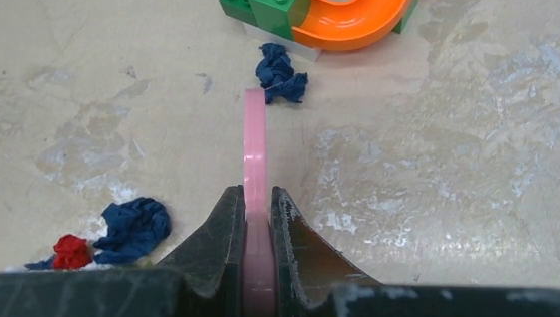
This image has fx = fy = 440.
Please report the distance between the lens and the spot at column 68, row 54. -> Roughly 0.383m.
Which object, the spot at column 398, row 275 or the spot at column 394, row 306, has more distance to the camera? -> Looks like the spot at column 398, row 275.
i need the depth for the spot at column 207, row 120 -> Roughly 0.339m from the viewpoint.
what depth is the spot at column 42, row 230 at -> I'd say 0.335m.
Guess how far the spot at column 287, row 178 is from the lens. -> 0.315m.
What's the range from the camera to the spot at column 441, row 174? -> Roughly 0.297m from the viewpoint.
